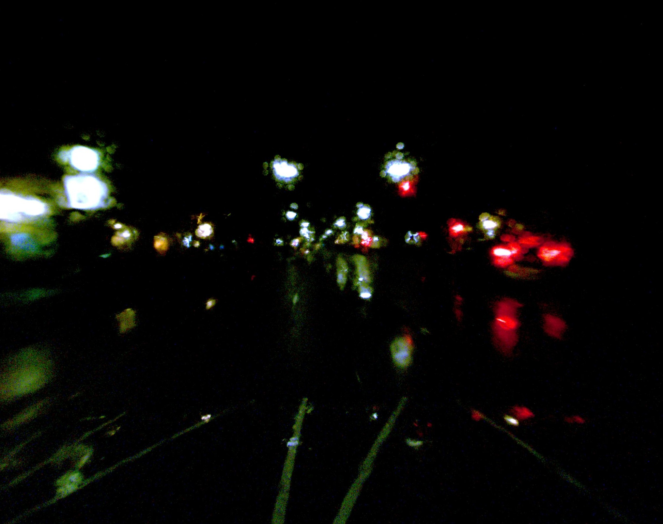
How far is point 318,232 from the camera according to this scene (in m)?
36.6

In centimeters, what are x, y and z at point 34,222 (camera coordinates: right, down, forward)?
(-1352, -176, 1226)

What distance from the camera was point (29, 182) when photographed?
10.7m

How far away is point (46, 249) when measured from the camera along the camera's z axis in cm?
1221

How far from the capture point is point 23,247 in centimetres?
1296

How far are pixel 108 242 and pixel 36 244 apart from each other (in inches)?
134

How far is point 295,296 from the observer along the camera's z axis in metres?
10.1

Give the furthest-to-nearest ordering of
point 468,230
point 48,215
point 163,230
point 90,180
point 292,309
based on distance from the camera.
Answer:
point 468,230 → point 163,230 → point 48,215 → point 90,180 → point 292,309

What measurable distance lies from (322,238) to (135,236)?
21508mm

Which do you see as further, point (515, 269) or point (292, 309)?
point (515, 269)

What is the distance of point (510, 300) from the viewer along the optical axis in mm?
10016

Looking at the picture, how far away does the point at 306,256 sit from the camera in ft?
121

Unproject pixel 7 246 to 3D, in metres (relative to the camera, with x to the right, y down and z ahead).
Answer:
(-12.66, -0.57, 10.47)

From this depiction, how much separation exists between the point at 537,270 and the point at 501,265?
0.96 metres

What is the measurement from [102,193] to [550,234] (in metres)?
27.9

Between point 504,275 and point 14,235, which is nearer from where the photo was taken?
point 504,275

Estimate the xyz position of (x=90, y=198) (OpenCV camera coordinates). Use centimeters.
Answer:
(-825, -217, 937)

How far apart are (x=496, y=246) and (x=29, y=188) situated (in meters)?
18.1

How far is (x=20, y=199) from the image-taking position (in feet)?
36.0

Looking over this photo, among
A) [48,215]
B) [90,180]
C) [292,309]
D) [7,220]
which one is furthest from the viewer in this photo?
[48,215]

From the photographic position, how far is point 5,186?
405 inches

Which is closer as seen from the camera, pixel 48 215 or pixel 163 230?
pixel 48 215

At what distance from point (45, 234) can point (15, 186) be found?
374 cm
